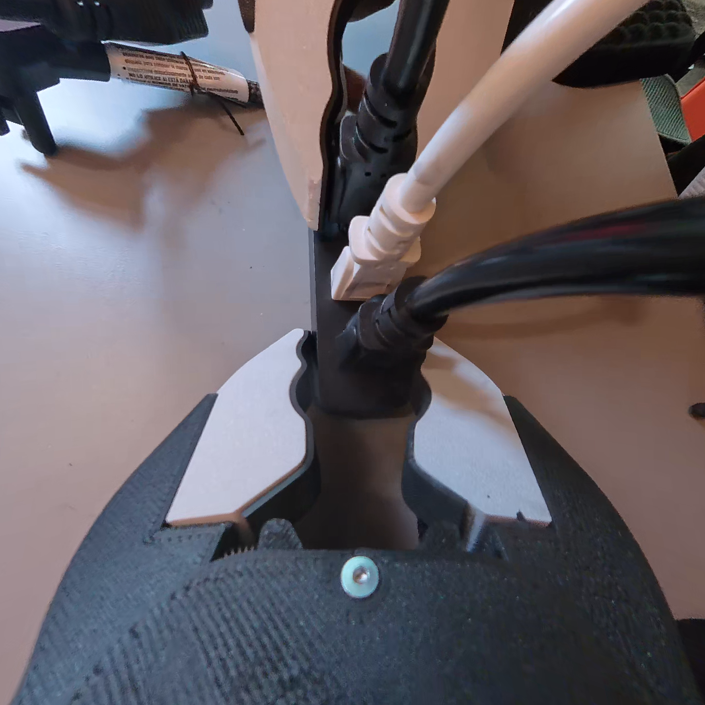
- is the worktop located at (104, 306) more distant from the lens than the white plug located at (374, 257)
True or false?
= True.
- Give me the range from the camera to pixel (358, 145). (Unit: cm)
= 9.4
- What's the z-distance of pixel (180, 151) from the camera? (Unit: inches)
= 6.2
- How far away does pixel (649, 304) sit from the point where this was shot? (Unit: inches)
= 7.8
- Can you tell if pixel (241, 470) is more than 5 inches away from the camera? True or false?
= False.
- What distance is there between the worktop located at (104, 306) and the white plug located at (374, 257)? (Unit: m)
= 0.114
